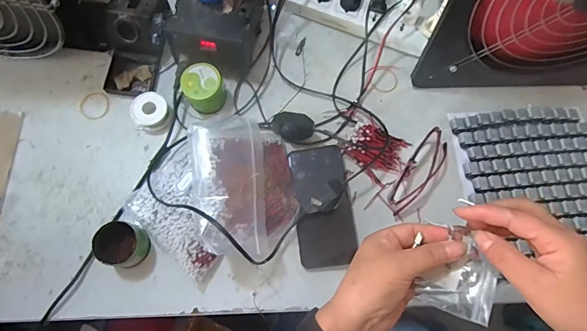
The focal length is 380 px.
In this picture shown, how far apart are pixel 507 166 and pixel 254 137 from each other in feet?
1.209

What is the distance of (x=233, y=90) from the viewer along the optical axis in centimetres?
59.5

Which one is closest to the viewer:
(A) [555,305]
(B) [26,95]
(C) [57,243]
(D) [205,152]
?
(A) [555,305]

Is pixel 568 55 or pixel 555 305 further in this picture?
pixel 568 55

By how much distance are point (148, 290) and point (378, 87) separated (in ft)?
1.478

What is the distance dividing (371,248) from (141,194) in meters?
0.325

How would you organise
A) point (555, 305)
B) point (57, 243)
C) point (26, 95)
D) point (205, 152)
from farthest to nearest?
point (26, 95), point (57, 243), point (205, 152), point (555, 305)

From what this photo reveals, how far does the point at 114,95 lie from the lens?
0.574m

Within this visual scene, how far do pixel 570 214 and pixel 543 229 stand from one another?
1.041ft

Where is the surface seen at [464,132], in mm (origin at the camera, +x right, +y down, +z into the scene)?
(256, -50, 576)

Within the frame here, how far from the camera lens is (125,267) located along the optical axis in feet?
1.635

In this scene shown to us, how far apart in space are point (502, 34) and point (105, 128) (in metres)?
0.574

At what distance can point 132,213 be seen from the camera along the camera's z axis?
0.503m

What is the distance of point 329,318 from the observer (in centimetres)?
30.9

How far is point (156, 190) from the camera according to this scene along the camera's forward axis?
49.2 cm

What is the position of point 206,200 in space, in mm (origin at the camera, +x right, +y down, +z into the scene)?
(-103, 42, 444)

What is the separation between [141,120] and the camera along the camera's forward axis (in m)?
0.546

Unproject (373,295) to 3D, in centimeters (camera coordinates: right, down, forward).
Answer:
(6.4, 10.4, 30.5)

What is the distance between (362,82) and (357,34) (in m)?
0.088

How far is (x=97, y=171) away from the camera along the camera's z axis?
543mm

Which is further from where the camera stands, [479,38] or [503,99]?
[503,99]

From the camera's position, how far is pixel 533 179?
1.817 feet
